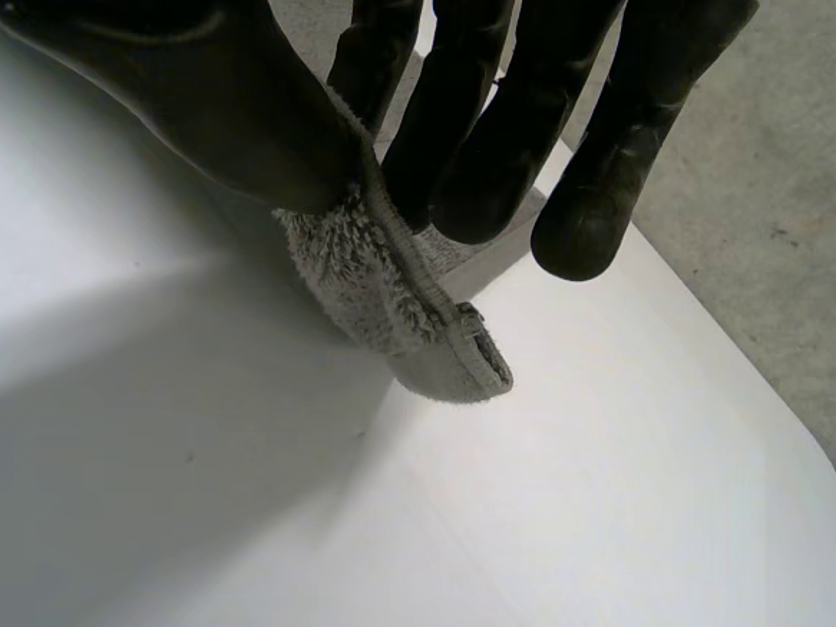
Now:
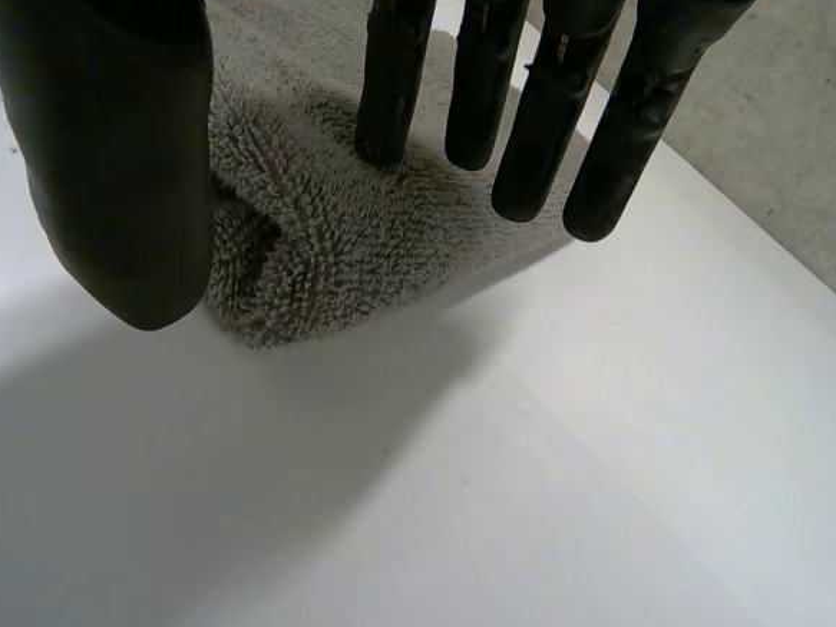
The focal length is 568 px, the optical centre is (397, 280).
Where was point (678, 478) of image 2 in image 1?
[504, 516]
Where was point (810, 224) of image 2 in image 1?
[729, 288]
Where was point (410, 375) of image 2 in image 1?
[240, 389]
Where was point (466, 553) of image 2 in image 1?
[247, 563]
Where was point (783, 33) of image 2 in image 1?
[721, 105]
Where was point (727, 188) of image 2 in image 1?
[659, 243]
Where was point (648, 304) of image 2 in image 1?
[528, 348]
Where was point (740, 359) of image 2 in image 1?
[614, 409]
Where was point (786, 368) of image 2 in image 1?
[662, 422]
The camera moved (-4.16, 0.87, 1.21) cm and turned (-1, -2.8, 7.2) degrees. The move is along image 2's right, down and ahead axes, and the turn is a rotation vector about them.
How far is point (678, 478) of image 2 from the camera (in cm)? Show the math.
In image 1: (504, 516)
Lens distortion: small
With the camera's turn undone = (504, 516) rotated by (1, 2.8, -7.2) degrees = (561, 490)
Shift in x = 561 - 678 = -117 px
Pixels from centre = 561 - 397 = 164 px
Depth = (focal length * move right - pixels from centre * move ahead) / shift = (568 * (-4.16) - 164 * 1.21) / (-117) = (-2362.88 - 198.44) / (-117) = -2561.32 / (-117) = 21.9 cm
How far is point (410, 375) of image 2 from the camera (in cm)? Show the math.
In image 1: (240, 389)
Lens distortion: small
With the camera's turn undone = (240, 389) rotated by (1, 2.8, -7.2) degrees = (284, 394)
Shift in x = 284 - 410 = -126 px
Pixels from centre = 284 - 397 = -113 px
Depth = (focal length * move right - pixels from centre * move ahead) / shift = (568 * (-4.16) - (-113) * 1.21) / (-126) = (-2362.88 - (-136.73)) / (-126) = -2226.15 / (-126) = 17.7 cm
